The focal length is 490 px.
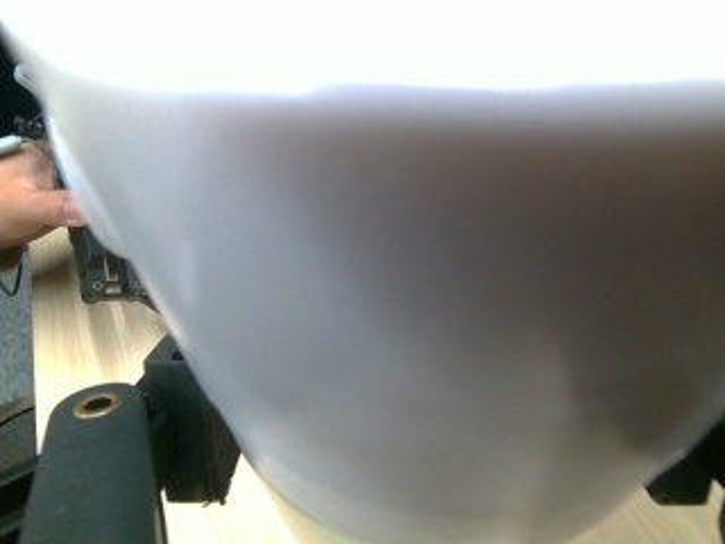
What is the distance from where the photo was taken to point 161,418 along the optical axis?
7.5 centimetres

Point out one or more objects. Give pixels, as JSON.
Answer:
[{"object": "cup", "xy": [436, 259]}]

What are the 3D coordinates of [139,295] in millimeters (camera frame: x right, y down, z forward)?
(-136, 14, 301)

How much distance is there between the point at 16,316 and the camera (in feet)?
3.826

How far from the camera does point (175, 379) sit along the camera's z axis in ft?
0.249

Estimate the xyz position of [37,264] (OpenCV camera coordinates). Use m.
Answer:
(-0.251, -0.006, 0.383)

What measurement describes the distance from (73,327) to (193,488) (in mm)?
315

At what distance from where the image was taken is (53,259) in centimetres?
38.7

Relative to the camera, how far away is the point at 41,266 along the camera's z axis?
1.252 ft

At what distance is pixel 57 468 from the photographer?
5.8 cm

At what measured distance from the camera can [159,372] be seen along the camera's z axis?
0.248 ft

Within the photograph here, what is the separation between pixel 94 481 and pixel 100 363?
0.991 feet

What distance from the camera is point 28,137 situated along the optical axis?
31.0cm

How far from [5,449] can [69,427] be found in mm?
362
